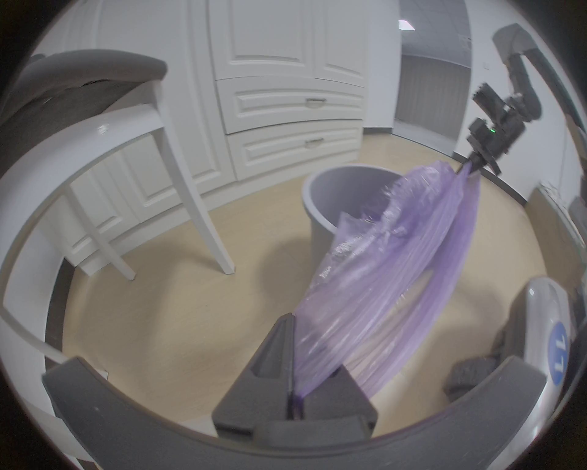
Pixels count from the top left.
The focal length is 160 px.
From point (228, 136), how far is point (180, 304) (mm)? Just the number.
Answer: 537
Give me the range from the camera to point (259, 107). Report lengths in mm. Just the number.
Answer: 457
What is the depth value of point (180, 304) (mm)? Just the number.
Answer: 327
